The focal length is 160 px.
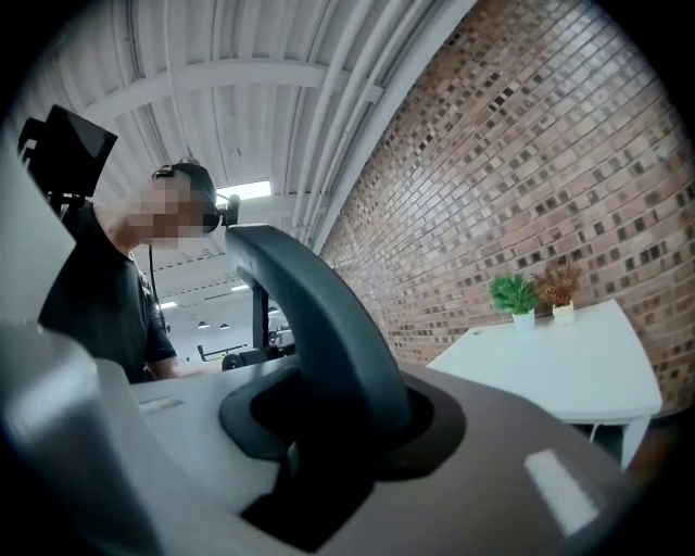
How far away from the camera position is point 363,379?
57mm
